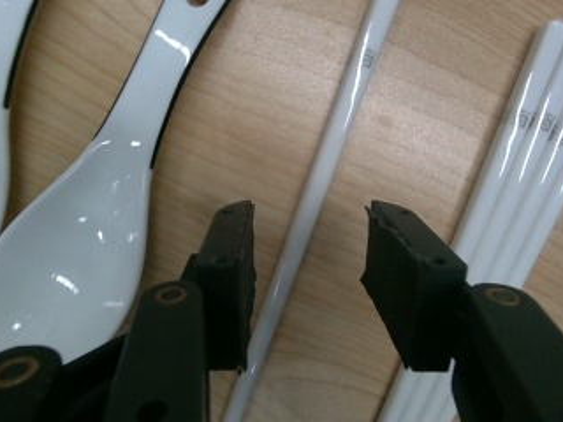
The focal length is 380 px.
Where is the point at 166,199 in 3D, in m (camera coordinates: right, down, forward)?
(-0.038, -0.004, 0.124)

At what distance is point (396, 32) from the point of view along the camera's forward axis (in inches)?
4.72

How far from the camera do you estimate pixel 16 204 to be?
0.398 ft

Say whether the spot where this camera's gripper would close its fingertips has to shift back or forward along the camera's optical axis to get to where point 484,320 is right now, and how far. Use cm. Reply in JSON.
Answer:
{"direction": "back", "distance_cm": 5.1}

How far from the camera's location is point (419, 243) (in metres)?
0.08

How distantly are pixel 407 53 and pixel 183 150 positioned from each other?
0.08 metres

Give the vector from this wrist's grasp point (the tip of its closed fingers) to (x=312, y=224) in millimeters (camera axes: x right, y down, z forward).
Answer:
(3, -2, 15)

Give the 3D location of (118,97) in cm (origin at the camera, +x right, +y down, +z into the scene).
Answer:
(-4.6, -3.2, 10.8)

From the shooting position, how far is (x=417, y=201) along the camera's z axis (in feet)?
0.42

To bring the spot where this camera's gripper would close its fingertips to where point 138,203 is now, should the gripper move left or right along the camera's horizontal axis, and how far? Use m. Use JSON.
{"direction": "left", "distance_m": 0.050}

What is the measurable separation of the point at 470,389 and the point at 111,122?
108 millimetres

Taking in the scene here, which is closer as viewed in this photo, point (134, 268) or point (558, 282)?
point (134, 268)

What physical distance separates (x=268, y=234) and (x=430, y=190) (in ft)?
0.18

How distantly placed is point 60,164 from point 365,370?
124 millimetres

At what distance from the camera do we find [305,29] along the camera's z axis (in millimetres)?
118

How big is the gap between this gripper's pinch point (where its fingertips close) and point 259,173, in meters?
0.03

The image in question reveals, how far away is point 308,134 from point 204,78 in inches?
1.46

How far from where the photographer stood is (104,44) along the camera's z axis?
11.6 cm

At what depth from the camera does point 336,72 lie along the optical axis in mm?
121

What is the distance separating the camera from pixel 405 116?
12.4cm

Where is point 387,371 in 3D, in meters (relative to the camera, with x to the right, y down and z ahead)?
(0.038, 0.058, 0.137)

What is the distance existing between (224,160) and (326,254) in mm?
46

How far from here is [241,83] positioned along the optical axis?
0.12 m
